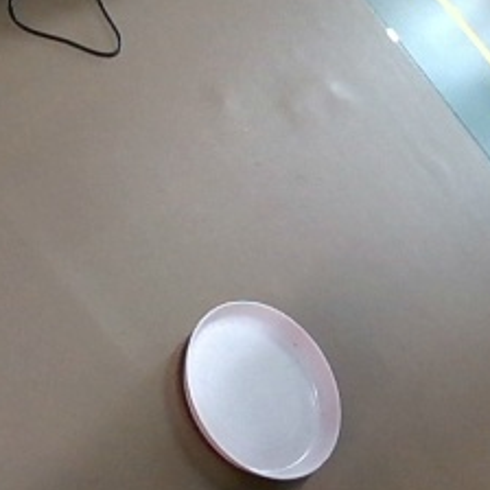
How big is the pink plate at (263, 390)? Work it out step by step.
Real size ~ 18.7 cm
Opposite edges: (207, 312), (313, 470)
Size in the image = sqrt((313 - 207)**2 + (470 - 312)**2) = 190 px
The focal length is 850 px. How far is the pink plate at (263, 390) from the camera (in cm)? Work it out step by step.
Distance from the camera = focal length * real size / size in the image = 850 * 18.7 / 190 = 83.7 cm
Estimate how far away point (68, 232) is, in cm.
81.4
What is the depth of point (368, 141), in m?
1.149
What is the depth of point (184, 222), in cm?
90.2
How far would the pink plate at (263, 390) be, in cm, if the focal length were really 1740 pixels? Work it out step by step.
Distance from the camera = focal length * real size / size in the image = 1740 * 18.7 / 190 = 171.3 cm
